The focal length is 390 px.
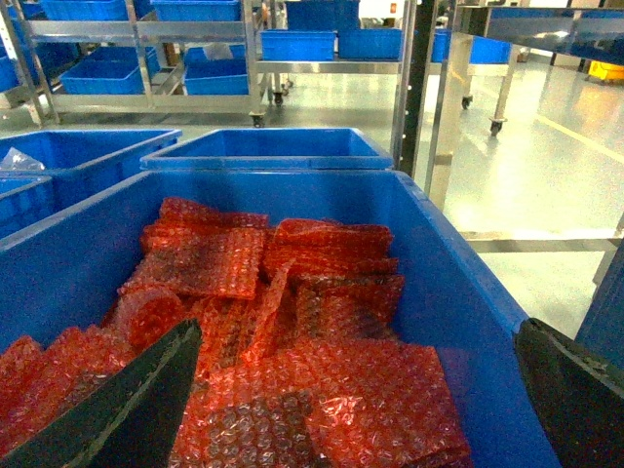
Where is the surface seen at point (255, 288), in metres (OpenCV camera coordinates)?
(-0.063, 0.047, 0.390)

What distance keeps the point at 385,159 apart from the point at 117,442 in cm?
51.9

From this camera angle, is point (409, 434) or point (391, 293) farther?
point (391, 293)

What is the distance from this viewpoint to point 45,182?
19.13 inches

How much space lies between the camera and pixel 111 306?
0.404 metres

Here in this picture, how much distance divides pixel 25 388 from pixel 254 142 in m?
0.798

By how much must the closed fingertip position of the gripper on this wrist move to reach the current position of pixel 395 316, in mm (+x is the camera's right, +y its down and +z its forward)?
(77, 62, 340)

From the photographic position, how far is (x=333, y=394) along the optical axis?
0.233 metres

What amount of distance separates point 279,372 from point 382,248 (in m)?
0.232

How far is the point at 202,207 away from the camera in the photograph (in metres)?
0.494

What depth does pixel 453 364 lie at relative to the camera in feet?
0.854

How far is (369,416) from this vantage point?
0.216 metres

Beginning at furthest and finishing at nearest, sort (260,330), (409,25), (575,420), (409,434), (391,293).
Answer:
(409,25) → (391,293) → (260,330) → (409,434) → (575,420)

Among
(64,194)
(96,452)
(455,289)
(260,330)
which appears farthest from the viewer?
(64,194)

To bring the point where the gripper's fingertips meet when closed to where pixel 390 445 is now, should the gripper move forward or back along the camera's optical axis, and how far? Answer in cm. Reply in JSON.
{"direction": "forward", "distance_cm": 10.0}

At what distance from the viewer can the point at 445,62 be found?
707mm

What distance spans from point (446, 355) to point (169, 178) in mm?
409

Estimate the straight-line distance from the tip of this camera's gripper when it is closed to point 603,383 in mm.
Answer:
53

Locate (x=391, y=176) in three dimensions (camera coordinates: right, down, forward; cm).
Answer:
(9.6, -8.5, 51.6)

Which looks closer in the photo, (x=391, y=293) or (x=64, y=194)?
(x=391, y=293)

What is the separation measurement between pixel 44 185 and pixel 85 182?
0.073m

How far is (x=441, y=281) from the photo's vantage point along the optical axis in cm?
29.9

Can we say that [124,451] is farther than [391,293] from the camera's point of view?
No

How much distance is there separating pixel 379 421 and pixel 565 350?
15.0cm

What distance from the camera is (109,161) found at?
2.027ft

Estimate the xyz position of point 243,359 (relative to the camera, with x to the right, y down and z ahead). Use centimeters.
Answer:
(-5.6, 8.8, 29.1)

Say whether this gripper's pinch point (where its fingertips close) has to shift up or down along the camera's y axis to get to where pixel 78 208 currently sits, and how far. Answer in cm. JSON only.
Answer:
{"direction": "up", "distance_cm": 5.4}
